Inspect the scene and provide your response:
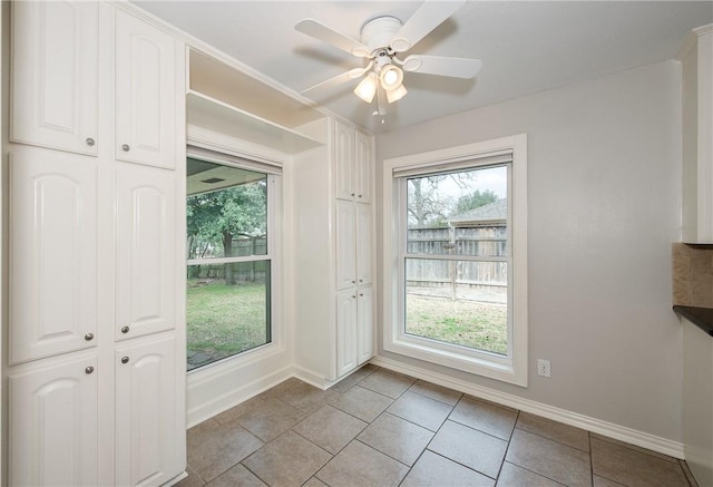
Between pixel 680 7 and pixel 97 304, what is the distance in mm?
3037

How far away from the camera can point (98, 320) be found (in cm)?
131

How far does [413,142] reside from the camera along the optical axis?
2.79 meters

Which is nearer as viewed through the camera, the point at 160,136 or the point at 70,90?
the point at 70,90

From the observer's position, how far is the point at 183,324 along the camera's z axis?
5.24 ft

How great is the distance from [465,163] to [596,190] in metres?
0.95

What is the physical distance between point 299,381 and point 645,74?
342 cm

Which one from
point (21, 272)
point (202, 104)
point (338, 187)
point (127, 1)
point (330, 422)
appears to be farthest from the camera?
point (338, 187)

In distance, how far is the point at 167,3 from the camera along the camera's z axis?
1.39 m

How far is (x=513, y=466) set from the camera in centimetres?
169

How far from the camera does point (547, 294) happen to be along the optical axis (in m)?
2.16

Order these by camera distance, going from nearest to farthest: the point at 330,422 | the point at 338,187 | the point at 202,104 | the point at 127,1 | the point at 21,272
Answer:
the point at 21,272, the point at 127,1, the point at 202,104, the point at 330,422, the point at 338,187

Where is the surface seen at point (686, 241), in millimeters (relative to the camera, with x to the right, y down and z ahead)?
(1903, -13, 1686)

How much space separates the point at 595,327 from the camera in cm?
199

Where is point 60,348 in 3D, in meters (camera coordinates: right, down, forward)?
(-1.23, 0.44, 1.22)

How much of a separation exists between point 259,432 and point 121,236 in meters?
1.51

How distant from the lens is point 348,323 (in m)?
2.69

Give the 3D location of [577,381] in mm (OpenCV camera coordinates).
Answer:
(1544, 965, 2043)

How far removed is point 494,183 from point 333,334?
1.90 meters

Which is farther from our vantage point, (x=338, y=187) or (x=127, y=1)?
(x=338, y=187)

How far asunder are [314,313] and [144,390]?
1372mm

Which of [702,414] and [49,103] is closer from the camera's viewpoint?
[49,103]

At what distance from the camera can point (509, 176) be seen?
242 centimetres
